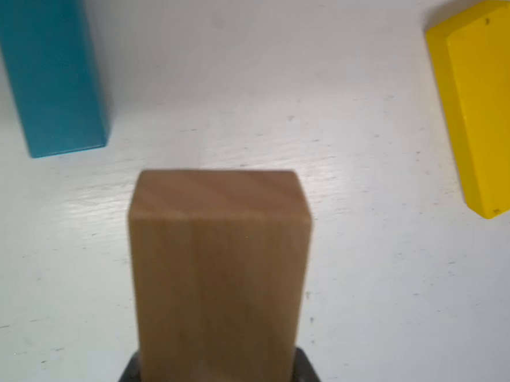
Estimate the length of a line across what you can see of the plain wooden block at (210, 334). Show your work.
Actual span ~ 2.8 cm
Edge pixels: (139, 334), (295, 334)
Span in the image = 295 - 139 = 156 px
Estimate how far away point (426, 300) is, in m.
0.21
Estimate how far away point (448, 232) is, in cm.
20.1
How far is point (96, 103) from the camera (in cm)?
14.4
